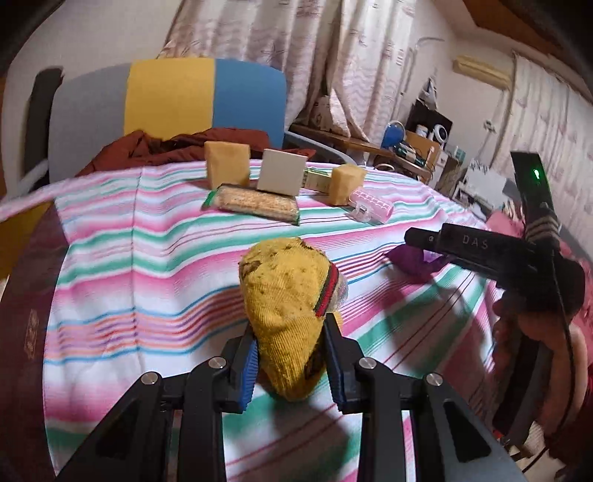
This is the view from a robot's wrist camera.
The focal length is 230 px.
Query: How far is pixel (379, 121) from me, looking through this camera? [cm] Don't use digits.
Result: one hundred forty-nine centimetres
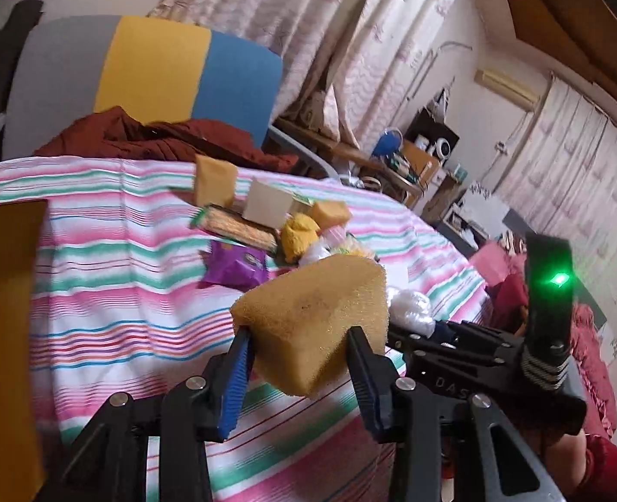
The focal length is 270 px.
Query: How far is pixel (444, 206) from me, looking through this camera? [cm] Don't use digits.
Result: two hundred eighty centimetres
